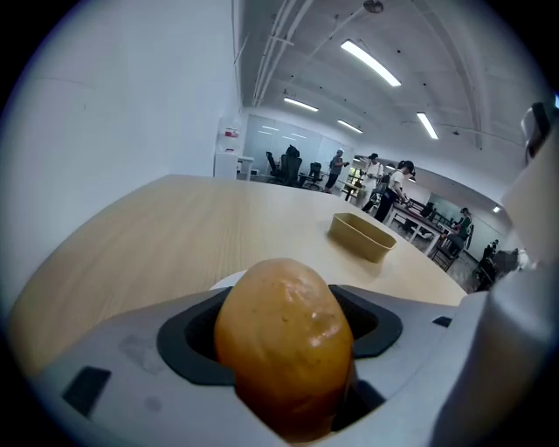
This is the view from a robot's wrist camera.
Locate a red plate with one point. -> I don't see a red plate.
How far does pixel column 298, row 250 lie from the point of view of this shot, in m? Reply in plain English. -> I'd estimate 0.239 m.
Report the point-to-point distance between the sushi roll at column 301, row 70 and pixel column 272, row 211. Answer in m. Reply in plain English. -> I can't tell, because I don't see any sushi roll.
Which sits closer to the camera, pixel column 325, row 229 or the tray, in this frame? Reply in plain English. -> The tray is nearer the lens.
